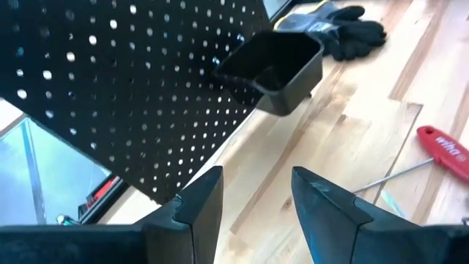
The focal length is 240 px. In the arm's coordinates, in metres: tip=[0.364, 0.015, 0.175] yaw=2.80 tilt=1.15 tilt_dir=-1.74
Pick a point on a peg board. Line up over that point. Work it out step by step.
Peg board: pixel (110, 61)
Where the gripper would land: below the picture
Gap right in the picture ≈ -0.138 m
Gap up in the picture ≈ 0.157 m
Picture right, in the arm's axes = (cos(yaw), sin(yaw)) = (cos(2.80), sin(2.80)) = (-0.942, 0.335)
Picture up, in the arm's axes = (-sin(yaw), cos(yaw)) = (-0.335, -0.942)
Move = gap right × picture right + gap up × picture up = -0.138 × (-0.942, 0.335) + 0.157 × (-0.335, -0.942) = (0.077, -0.194) m
Goal = tip + move = (0.364, 0.015) + (0.077, -0.194) = (0.441, -0.179) m
Distance to move = √(0.077² + (-0.194)²) = 0.209 m
Lined up already (within 0.02 m)? 0.209 ≥ 0.02, so no
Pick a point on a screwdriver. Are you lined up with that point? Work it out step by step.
Screwdriver: pixel (448, 153)
Where the gripper would land: below the picture
Gap right in the picture ≈ 0.158 m
Gap up in the picture ≈ 0.089 m
Picture right, in the arm's axes = (cos(yaw), sin(yaw)) = (cos(2.80), sin(2.80)) = (-0.942, 0.335)
Picture up, in the arm's axes = (-sin(yaw), cos(yaw)) = (-0.335, -0.942)
Move = gap right × picture right + gap up × picture up = 0.158 × (-0.942, 0.335) + 0.089 × (-0.335, -0.942) = (-0.179, -0.031) m
Goal = tip + move = (0.364, 0.015) + (-0.179, -0.031) = (0.185, -0.016) m
Distance to move = √((-0.179)² + (-0.031)²) = 0.182 m
Lined up (within 0.02 m)? 0.182 ≥ 0.02, so no
